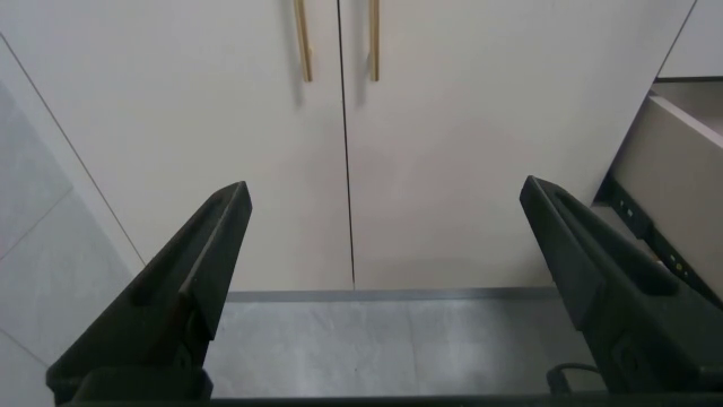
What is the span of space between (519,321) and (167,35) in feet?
2.543

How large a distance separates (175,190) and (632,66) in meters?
0.622

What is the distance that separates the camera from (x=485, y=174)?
0.532 m

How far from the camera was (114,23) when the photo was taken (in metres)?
0.397

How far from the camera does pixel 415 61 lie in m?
0.425

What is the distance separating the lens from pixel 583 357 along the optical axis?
27.84 inches

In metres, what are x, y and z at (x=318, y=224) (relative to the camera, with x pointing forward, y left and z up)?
(0.590, 0.066, -0.028)

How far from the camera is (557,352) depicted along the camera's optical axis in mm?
717

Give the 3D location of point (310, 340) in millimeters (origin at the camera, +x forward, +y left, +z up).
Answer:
(733, 97, -267)

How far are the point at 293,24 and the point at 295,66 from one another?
0.045 metres

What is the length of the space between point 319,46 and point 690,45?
1.395 feet

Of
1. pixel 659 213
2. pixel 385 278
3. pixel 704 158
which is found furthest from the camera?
pixel 385 278

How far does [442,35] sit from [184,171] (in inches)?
15.15

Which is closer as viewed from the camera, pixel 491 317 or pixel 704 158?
pixel 704 158

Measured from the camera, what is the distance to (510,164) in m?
0.521

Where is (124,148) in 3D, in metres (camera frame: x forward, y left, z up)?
(0.498, 0.318, 0.079)

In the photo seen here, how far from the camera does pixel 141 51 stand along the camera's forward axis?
41.6 cm

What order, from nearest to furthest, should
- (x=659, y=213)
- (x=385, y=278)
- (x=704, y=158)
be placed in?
(x=704, y=158), (x=659, y=213), (x=385, y=278)

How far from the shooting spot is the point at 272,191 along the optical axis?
54.7 cm

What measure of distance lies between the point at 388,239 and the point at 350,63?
0.293 metres

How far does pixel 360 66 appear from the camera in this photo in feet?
1.402

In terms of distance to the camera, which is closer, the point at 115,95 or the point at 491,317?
the point at 115,95

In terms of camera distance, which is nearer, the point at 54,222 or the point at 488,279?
the point at 54,222
